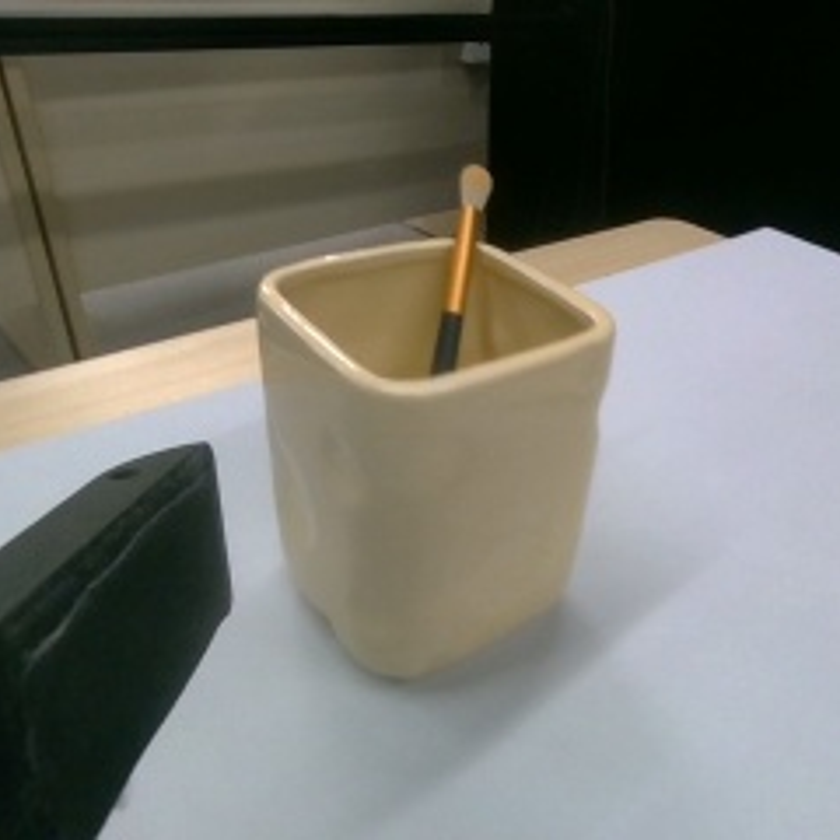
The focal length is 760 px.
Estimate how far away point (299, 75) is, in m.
1.447
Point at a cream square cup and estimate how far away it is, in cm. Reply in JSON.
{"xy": [432, 467], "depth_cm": 18.5}
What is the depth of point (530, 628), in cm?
26.1
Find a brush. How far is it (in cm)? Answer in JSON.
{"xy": [474, 176], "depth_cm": 24.8}
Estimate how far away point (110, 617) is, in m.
0.065
